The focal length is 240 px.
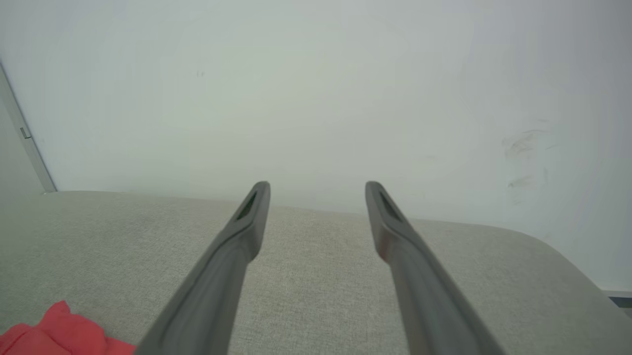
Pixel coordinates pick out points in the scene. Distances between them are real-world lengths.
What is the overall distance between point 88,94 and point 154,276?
2.157 feet

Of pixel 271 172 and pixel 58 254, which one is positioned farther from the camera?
pixel 271 172

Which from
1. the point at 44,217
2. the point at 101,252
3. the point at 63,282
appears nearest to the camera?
the point at 63,282

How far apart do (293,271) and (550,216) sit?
0.661 meters

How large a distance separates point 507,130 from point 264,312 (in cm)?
59.2

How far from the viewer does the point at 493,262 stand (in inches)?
13.28

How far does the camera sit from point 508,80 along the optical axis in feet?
1.566

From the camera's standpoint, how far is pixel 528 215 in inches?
22.71

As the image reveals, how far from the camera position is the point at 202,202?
51.0 centimetres

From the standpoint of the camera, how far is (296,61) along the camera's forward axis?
0.527 m

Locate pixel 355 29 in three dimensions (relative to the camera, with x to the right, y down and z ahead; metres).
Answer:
(0.084, -0.296, 0.488)

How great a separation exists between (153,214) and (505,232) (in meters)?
0.648

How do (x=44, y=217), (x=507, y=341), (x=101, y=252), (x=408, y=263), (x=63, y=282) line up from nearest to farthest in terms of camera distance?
(x=408, y=263), (x=507, y=341), (x=63, y=282), (x=101, y=252), (x=44, y=217)

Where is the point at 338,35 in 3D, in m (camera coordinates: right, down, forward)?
(0.050, -0.288, 0.496)

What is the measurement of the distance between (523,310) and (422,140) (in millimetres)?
371

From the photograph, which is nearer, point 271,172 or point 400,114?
point 400,114

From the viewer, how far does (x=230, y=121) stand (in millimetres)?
605

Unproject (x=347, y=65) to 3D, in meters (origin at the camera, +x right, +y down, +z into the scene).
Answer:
(0.071, -0.232, 0.515)

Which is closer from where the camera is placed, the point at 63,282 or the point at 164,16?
the point at 63,282

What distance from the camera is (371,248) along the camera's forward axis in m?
0.357

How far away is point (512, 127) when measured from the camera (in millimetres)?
510

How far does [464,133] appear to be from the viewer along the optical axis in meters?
0.531

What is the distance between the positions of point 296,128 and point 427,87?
304 millimetres
